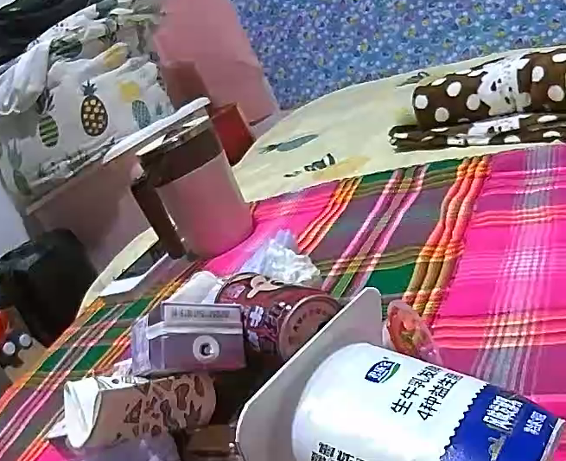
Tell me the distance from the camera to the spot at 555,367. 8.7 inches
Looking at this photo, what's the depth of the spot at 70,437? 10.5 inches
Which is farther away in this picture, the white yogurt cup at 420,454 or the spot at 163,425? The spot at 163,425
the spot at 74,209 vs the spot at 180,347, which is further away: The spot at 74,209
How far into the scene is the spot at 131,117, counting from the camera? 50.3 inches
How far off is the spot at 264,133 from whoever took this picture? 60.2 inches
